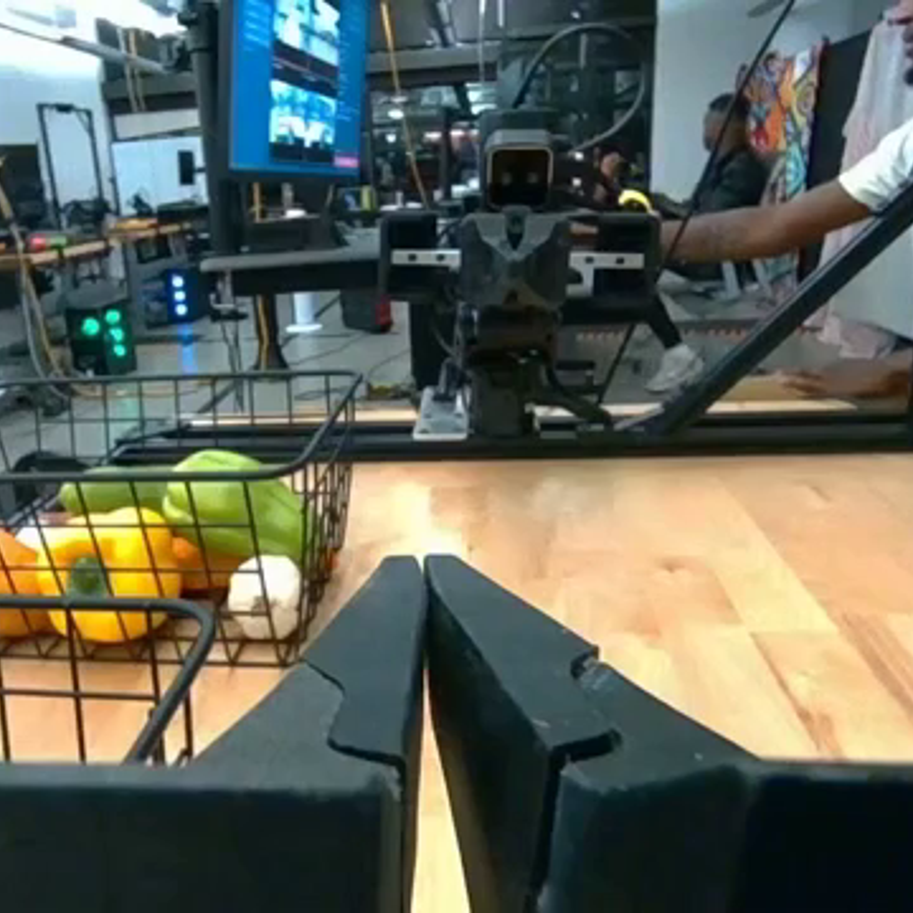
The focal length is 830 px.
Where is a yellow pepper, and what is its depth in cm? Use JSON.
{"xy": [105, 559], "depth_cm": 46.1}
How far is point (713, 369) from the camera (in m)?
0.713
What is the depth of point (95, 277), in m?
5.450
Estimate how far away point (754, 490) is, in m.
0.643
